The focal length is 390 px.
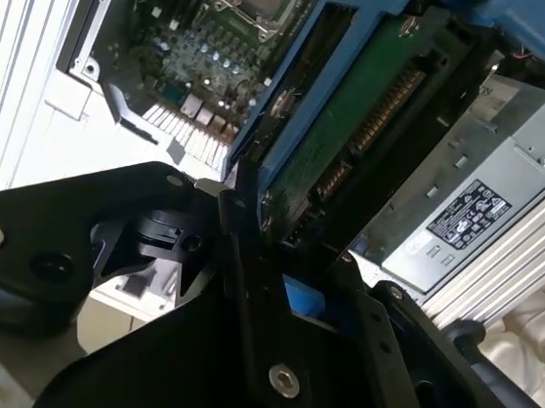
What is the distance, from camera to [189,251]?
0.110 metres

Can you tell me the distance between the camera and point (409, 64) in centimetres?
9.8

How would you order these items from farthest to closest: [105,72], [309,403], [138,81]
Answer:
1. [138,81]
2. [105,72]
3. [309,403]

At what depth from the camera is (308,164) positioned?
0.122 meters

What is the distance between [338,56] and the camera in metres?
0.131

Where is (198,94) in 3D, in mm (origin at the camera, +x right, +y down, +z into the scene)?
(-88, -131, 460)

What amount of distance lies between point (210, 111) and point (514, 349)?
2.493 feet

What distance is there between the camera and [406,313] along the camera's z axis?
4.42 inches

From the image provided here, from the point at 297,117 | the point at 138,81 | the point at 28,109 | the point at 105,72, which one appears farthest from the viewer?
the point at 28,109

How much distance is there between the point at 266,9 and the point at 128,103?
0.627ft

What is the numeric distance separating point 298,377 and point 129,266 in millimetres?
55

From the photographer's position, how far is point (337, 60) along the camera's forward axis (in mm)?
130

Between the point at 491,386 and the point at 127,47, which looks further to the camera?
the point at 491,386

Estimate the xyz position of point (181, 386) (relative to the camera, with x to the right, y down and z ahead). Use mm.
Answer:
(-16, 31, 64)

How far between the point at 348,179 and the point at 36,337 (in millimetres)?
82

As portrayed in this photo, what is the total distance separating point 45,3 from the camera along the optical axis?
435 mm

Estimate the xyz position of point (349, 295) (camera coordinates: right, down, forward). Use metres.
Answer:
(0.021, 0.025, 0.105)

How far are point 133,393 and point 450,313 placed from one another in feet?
2.278

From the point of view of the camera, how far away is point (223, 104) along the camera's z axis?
464 millimetres

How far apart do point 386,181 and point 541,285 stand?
69.0 cm

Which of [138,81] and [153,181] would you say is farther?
[138,81]

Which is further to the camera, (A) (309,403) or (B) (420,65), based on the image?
(B) (420,65)

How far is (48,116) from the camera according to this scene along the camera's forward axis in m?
0.493
